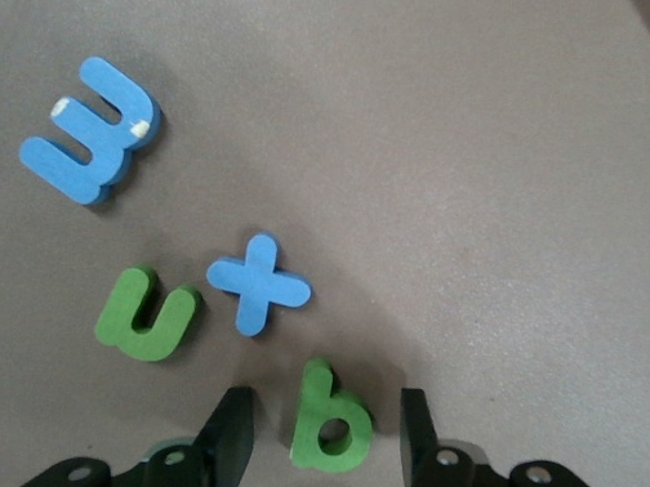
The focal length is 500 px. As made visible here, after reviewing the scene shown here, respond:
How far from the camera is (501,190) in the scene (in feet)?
0.495

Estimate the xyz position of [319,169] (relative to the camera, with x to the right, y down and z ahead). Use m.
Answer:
(-0.002, -0.022, 0.148)

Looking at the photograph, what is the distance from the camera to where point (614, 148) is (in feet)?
0.495

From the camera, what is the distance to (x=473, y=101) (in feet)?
0.486

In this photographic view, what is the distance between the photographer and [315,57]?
145 mm

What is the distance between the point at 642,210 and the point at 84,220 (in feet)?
0.561

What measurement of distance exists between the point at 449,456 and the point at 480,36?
0.386ft

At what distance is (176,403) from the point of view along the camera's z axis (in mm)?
153

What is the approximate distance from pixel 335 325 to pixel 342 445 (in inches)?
1.42

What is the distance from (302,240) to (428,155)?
0.046 m

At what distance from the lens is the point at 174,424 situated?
154mm

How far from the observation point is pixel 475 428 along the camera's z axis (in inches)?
6.20

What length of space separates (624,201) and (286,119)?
4.29 inches

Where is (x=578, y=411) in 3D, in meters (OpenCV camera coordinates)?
(0.083, 0.055, 0.158)

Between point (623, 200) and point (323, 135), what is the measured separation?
0.097 metres

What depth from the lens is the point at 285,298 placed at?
0.470 ft

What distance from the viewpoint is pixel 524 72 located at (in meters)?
0.148

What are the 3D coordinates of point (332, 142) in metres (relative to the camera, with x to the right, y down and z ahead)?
(0.002, -0.030, 0.148)
